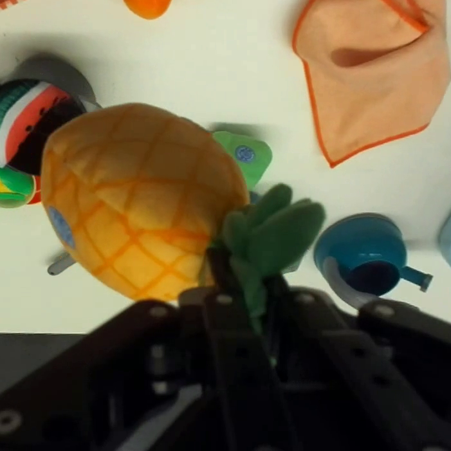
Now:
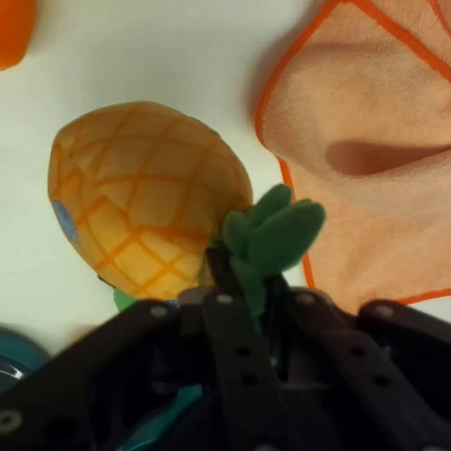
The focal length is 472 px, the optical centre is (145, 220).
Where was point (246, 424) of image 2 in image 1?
on the gripper
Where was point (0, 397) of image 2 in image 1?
on the gripper
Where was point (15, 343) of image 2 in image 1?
hidden
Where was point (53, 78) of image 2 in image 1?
[176, 20]
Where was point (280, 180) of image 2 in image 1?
[303, 74]
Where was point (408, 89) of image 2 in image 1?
[375, 17]
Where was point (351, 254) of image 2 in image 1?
[344, 117]
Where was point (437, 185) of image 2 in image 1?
[390, 70]
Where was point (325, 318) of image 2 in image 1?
on the gripper
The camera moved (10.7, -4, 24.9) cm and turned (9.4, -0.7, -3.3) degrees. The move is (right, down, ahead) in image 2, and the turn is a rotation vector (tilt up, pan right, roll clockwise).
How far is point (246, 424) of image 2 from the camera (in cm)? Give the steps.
Match in image 1: it moves with the camera, so can't triangulate
Estimated depth ≈ 7.6 cm
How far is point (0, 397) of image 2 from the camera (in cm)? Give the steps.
Match in image 1: it moves with the camera, so can't triangulate
Estimated depth ≈ 9.2 cm
